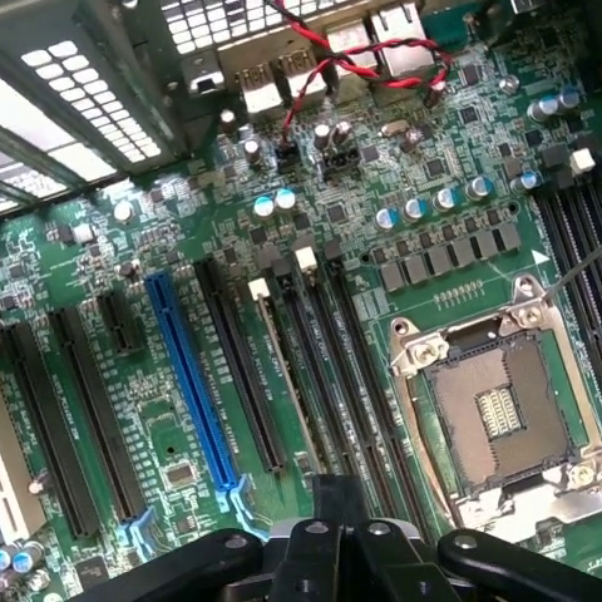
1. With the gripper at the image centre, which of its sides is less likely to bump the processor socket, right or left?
left
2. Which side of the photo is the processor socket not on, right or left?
left
